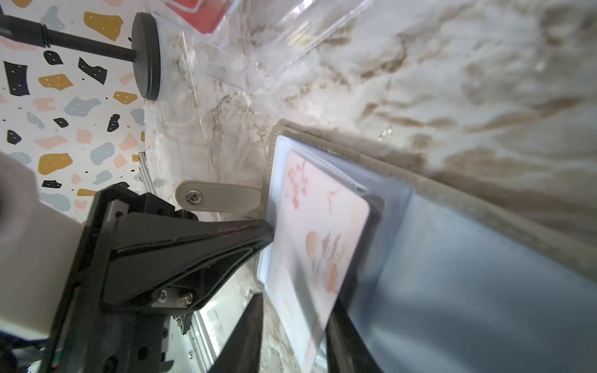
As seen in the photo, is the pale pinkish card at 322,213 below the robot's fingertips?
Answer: no
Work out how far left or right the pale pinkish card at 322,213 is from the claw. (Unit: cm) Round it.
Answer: right 1
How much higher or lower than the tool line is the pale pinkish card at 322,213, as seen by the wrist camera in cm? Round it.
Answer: up 4
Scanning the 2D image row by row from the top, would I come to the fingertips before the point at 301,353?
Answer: yes
